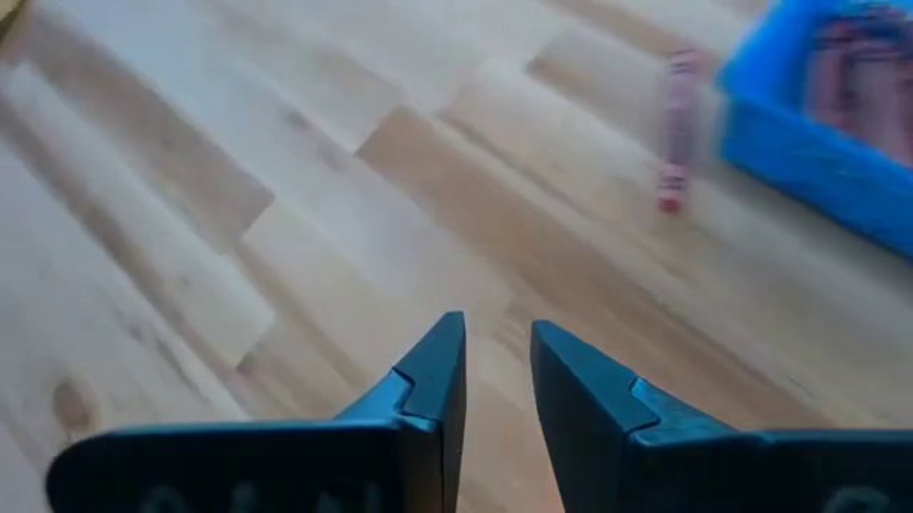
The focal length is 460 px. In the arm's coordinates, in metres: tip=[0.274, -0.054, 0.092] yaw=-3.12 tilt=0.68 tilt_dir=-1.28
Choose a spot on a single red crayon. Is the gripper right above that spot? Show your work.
Single red crayon: at (678, 130)
Going straight down, the gripper lands at: (538, 362)
Error right in the image ~ 0.071 m
Error up in the image ~ 0.108 m
Image right, in the arm's axes = (cos(yaw), sin(yaw)) = (cos(-3.12), sin(-3.12)) = (-1.000, -0.022)
Image up, in the arm's axes = (-sin(yaw), cos(yaw)) = (0.022, -1.000)
Move = error right * image right + error up * image up = 0.071 * (-1.000, -0.022) + 0.108 * (0.022, -1.000) = (-0.069, -0.110) m
Target = tip + move = (0.274, -0.054) + (-0.069, -0.110) = (0.205, -0.164) m
Length of the move = sqrt((-0.069)**2 + (-0.110)**2) = 0.130 m
Lined up (within 0.02 m)? 0.130 >= 0.02, so no
